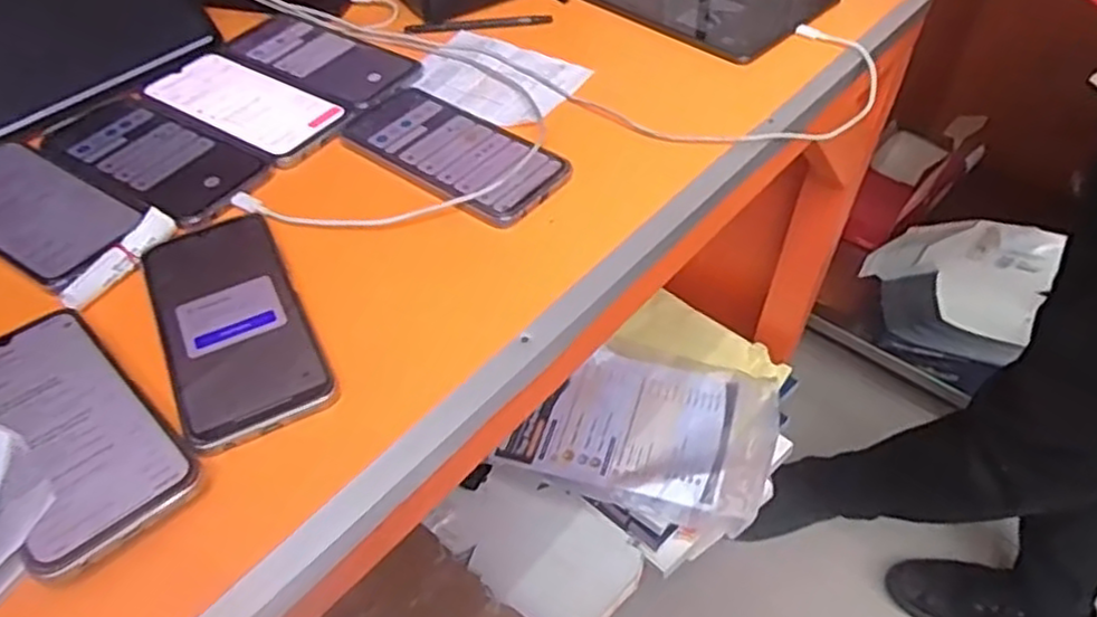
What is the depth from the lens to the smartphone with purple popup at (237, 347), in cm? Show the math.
Opposite edges: (188, 234), (268, 430)
Real span across the line of sight: about 12.5 cm
Apparent span = sqrt((268 - 188)^2 + (430 - 234)^2) = 212 px
Focal length: about 760 px
Depth = focal length * real span / apparent span = 760 * 12.5 / 212 = 44.8 cm
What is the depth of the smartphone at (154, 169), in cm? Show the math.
Opposite edges: (40, 146), (268, 169)
Real span across the line of sight: about 16.8 cm
Apparent span = sqrt((268 - 40)^2 + (169 - 146)^2) = 229 px
Depth = focal length * real span / apparent span = 760 * 16.8 / 229 = 55.8 cm
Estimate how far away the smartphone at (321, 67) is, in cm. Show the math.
Opposite edges: (243, 33), (397, 90)
Real span across the line of sight: about 14.1 cm
Apparent span = sqrt((397 - 243)^2 + (90 - 33)^2) = 164 px
Depth = focal length * real span / apparent span = 760 * 14.1 / 164 = 65.3 cm
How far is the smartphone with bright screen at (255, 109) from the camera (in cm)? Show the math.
Opposite edges: (159, 78), (317, 145)
Real span across the line of sight: about 13.6 cm
Apparent span = sqrt((317 - 159)^2 + (145 - 78)^2) = 172 px
Depth = focal length * real span / apparent span = 760 * 13.6 / 172 = 60.1 cm
